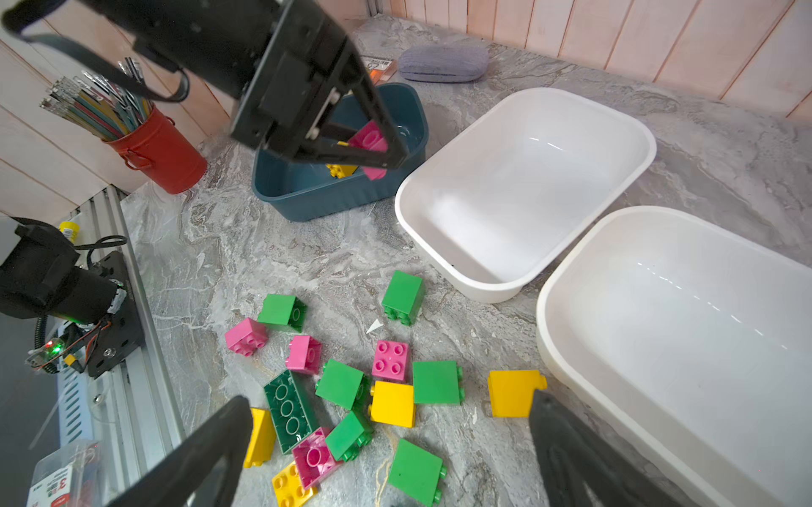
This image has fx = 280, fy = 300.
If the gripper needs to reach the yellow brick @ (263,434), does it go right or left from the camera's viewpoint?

left

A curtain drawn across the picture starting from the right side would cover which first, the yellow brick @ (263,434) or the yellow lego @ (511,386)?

the yellow lego

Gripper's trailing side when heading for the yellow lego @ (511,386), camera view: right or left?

left

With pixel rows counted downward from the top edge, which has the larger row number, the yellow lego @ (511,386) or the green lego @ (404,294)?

the yellow lego

